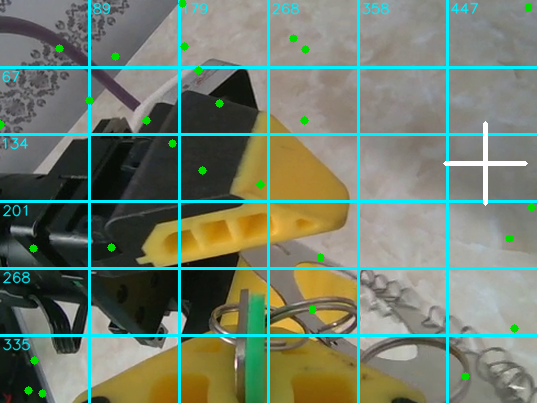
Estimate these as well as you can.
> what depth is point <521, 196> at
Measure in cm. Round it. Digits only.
36
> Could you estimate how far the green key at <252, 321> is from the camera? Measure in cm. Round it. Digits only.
7
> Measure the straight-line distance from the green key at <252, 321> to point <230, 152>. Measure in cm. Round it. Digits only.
6
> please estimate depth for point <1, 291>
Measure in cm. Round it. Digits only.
18
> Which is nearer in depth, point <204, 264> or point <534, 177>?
point <204, 264>
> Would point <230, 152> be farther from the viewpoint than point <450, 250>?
no
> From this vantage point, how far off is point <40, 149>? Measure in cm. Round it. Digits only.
74
